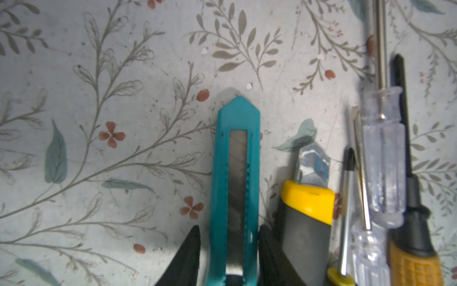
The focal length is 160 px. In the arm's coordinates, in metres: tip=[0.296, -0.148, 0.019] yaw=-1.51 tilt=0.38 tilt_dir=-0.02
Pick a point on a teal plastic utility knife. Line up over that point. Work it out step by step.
Teal plastic utility knife: pixel (232, 270)
Spot straight below the gripper: (227, 236)
Offset right in the image ≈ 0.002 m
Offset up in the image ≈ -0.015 m
Image right, in the arm's axes = (cos(yaw), sin(yaw)) = (cos(-1.51), sin(-1.51)) = (0.061, -0.998)
Image up, in the arm's axes = (-sin(yaw), cos(yaw)) = (0.998, 0.061)
Move = offset right · image right + offset up · image up = 0.002 · (0.061, -0.998) + (-0.015) · (0.998, 0.061) = (-0.015, -0.003) m
Target = tip + move = (0.296, -0.148) + (-0.015, -0.003) = (0.281, -0.151) m
Distance to move = √((-0.015)² + (-0.003)²) = 0.015 m
Lined up to begin with (within 0.02 m)? 0.015 < 0.02, so yes
